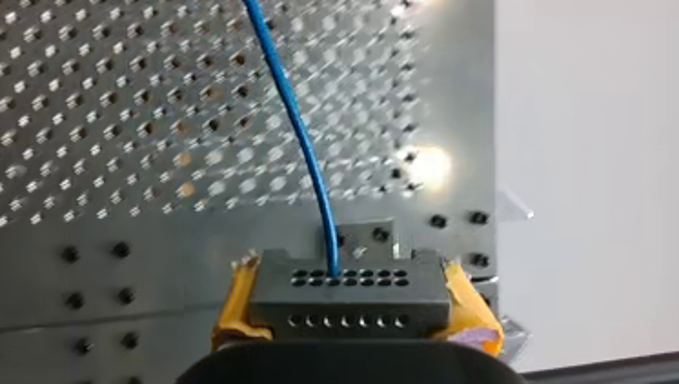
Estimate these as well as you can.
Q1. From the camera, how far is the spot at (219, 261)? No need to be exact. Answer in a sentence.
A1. Seen from the camera, the spot at (219, 261) lies at a depth of 36 cm.

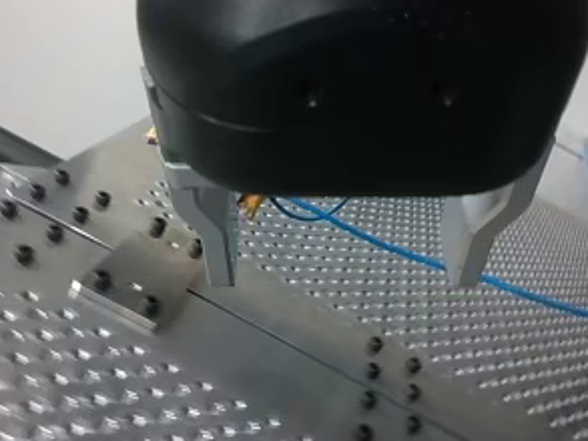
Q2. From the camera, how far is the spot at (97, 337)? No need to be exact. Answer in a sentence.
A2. Seen from the camera, the spot at (97, 337) lies at a depth of 31 cm.

